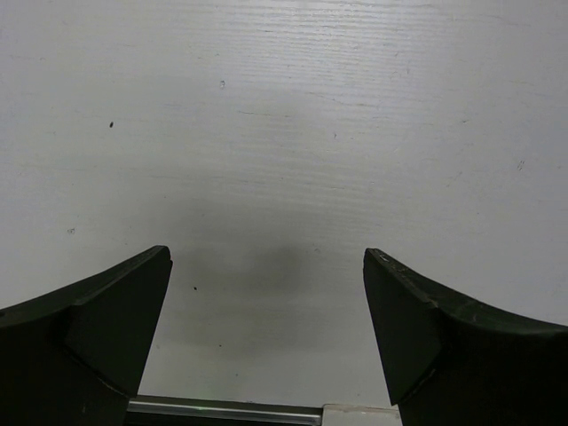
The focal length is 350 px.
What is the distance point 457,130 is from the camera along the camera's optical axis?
0.22 metres

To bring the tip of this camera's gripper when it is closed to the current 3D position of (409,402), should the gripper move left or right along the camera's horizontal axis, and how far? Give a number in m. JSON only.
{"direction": "right", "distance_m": 0.042}

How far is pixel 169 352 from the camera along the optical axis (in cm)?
26.3

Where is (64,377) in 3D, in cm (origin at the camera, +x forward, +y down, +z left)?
(7.9, 3.7, 4.9)

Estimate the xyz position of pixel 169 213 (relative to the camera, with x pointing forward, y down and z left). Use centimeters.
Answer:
(23.3, -0.2, 7.2)

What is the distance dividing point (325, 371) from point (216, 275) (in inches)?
4.43

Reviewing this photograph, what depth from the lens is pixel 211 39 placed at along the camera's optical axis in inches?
8.05

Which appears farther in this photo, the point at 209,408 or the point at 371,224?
the point at 209,408

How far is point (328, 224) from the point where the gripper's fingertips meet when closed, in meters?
0.09

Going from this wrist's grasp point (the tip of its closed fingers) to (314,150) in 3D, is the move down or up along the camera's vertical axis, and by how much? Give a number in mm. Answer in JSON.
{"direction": "up", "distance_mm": 59}

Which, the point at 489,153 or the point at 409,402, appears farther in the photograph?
the point at 489,153

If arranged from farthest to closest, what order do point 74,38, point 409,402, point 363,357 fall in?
point 363,357 → point 74,38 → point 409,402

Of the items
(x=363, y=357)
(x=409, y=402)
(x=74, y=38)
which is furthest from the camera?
(x=363, y=357)

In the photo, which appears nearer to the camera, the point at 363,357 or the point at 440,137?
the point at 440,137

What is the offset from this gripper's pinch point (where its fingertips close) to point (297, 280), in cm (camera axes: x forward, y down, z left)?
(9.6, 2.9, -2.0)

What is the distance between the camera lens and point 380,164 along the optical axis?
223 millimetres

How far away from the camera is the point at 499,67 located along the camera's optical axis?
0.21 metres

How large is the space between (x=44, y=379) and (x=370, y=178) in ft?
0.65

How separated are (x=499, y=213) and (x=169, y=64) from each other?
23.3cm

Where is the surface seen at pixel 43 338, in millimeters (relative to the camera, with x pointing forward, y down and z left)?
(72, 26, 49)

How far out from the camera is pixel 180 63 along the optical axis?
208mm

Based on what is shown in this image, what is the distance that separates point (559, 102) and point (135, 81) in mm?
261

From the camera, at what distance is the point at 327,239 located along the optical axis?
0.778ft

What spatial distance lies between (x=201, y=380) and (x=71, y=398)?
20.5 centimetres

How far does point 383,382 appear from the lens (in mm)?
268

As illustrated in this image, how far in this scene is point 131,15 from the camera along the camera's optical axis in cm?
20.1

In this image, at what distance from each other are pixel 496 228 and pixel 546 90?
0.09 metres
